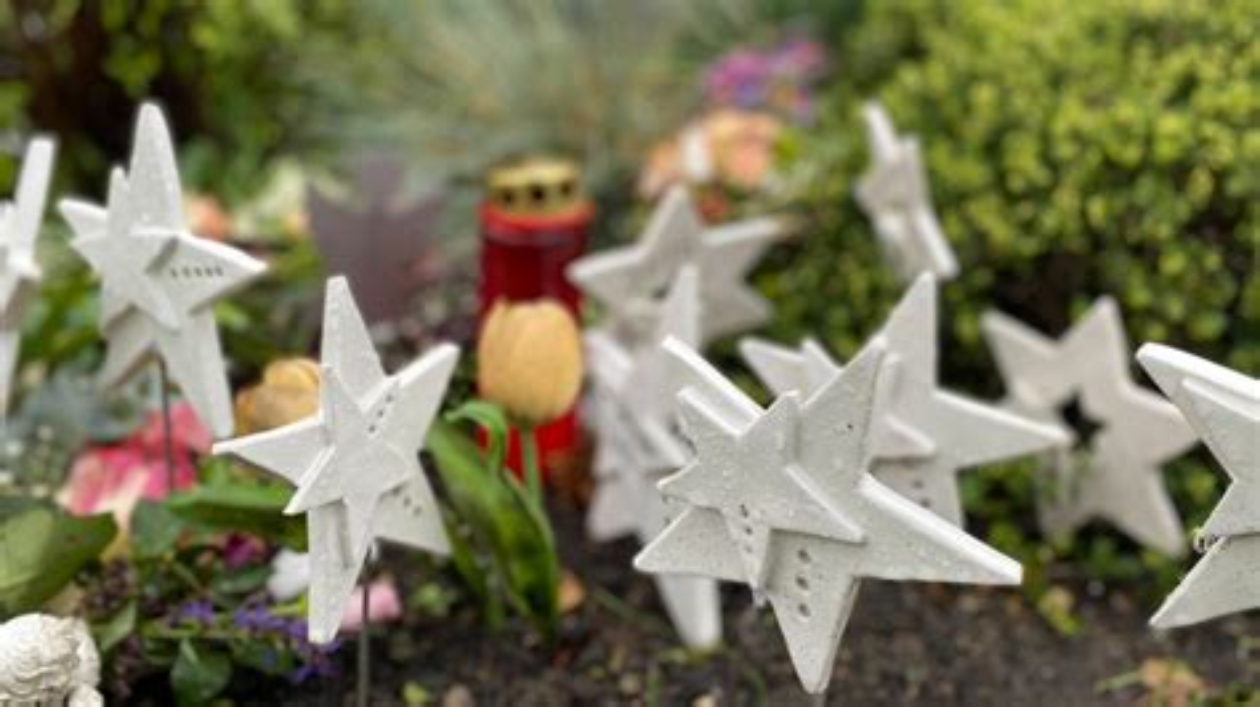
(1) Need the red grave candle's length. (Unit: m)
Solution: ~0.18 m
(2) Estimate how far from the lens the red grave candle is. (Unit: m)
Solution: ~1.50 m
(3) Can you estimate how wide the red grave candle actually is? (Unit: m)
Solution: ~0.06 m
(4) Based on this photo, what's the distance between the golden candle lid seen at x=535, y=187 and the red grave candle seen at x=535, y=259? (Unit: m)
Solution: ~0.05 m
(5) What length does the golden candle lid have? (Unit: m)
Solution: ~0.06 m
